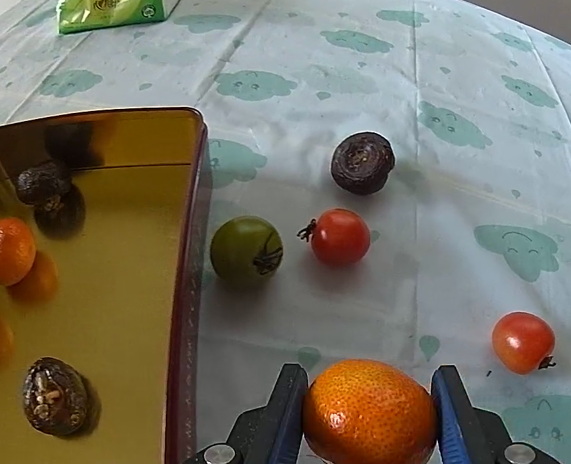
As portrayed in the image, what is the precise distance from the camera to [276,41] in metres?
0.370

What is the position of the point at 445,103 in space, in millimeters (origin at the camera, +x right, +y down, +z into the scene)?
(135, -115, 329)

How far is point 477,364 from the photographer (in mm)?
193

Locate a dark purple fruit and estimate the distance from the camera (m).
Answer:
(364, 162), 0.245 m

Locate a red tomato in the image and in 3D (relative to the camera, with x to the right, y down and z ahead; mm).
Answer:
(340, 237), at (29, 3, 213)

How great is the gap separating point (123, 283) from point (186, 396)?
0.086m

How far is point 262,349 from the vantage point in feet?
0.648

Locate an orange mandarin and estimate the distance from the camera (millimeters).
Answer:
(370,423), 88 millimeters

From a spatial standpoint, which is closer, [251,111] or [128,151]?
[128,151]

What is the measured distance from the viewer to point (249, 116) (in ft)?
0.984

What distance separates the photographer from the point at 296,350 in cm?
19.7

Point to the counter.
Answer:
[507, 119]

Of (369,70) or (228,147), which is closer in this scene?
(228,147)

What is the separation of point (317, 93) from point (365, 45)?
0.109 meters

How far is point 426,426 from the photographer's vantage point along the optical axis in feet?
0.293

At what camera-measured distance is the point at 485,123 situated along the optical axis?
0.318 metres

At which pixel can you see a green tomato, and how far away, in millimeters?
[247, 254], 196 millimeters

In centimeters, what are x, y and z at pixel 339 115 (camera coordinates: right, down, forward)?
(3.9, -9.0, 30.6)

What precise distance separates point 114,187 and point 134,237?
0.045 m

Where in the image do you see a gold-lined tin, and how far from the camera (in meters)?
[39,286], 0.213 meters

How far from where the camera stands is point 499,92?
352mm

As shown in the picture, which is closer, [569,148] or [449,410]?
[449,410]

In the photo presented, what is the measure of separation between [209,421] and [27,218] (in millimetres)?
183
